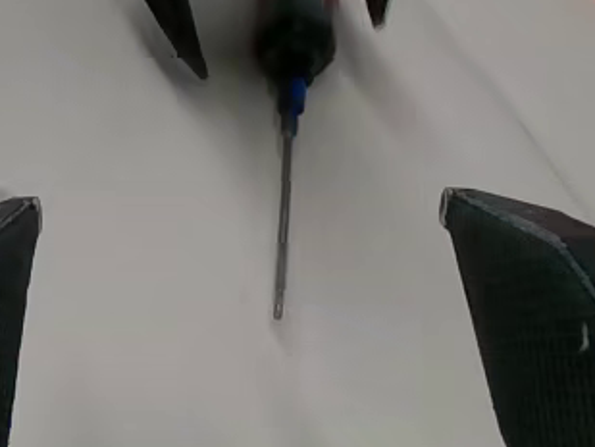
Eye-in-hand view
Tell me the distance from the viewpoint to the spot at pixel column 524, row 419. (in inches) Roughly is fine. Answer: 3 inches.
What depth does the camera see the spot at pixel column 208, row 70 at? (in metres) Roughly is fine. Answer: 0.31 metres.
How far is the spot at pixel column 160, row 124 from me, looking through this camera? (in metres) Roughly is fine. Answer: 0.29 metres.
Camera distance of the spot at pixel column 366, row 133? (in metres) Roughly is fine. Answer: 0.32 metres.
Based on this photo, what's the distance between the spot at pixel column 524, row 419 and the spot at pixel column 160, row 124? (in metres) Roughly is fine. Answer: 0.22 metres.
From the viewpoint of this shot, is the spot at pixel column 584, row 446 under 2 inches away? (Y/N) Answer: N.
